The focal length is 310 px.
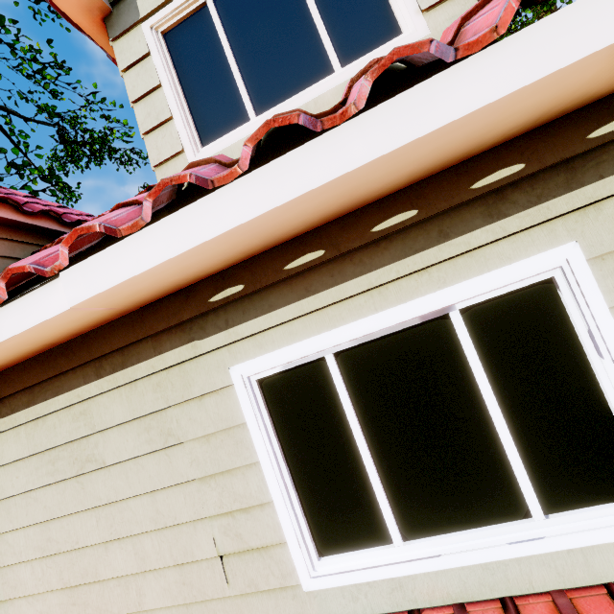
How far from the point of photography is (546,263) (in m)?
1.53

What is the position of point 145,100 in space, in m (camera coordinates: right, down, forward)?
(-1.11, -1.43, 2.12)

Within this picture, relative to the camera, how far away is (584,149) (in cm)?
149

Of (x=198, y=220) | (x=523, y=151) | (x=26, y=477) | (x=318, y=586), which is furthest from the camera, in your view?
(x=26, y=477)

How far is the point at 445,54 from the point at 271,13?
1.40 meters

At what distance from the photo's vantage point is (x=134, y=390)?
2.14 meters

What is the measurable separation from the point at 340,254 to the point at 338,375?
714 mm

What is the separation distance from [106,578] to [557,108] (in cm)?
392

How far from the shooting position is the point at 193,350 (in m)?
2.02

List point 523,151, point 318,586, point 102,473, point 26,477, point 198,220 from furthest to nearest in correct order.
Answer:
point 26,477, point 102,473, point 318,586, point 523,151, point 198,220

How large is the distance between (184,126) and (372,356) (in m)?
1.94

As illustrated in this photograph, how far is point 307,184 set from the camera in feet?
4.36

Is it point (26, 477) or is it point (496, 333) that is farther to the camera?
point (26, 477)

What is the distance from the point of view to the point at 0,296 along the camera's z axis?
5.76 feet

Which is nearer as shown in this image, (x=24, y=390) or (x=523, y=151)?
(x=523, y=151)

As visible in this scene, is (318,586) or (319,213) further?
(318,586)

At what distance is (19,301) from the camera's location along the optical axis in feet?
5.76

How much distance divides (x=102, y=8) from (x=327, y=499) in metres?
3.62

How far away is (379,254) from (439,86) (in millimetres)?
788

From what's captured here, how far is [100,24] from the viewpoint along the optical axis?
223cm

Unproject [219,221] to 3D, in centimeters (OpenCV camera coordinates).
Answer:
(-41, -40, 143)

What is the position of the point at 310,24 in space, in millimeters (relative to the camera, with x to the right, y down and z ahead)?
(21, -1735, 1885)

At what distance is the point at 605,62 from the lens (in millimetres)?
1178
